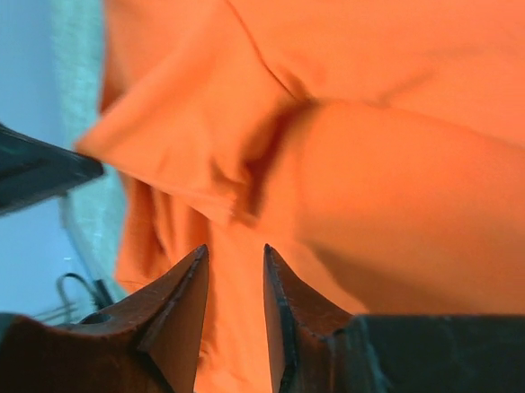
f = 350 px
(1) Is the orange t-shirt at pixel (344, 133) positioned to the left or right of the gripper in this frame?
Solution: right
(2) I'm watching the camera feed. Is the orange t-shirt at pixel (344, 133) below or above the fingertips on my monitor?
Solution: above
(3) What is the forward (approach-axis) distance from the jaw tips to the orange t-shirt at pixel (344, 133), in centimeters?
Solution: 2.3
